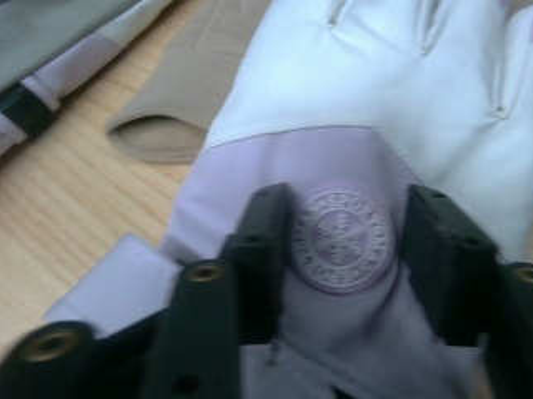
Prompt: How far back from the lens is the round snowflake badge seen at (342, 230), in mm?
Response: 90 mm.

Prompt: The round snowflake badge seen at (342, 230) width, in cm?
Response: 2.5 cm.

